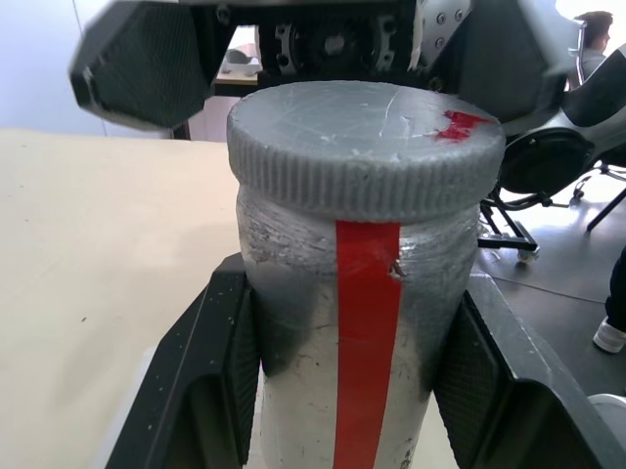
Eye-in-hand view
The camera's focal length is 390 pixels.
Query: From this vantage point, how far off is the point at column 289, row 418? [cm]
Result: 7.9 cm.
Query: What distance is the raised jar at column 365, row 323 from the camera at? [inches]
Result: 2.4 in.
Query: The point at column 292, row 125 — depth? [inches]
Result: 2.4 in.
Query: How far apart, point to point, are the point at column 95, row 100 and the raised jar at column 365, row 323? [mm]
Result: 65 mm.
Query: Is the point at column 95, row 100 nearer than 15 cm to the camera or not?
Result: Yes.
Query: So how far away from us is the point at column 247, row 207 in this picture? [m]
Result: 0.065 m.
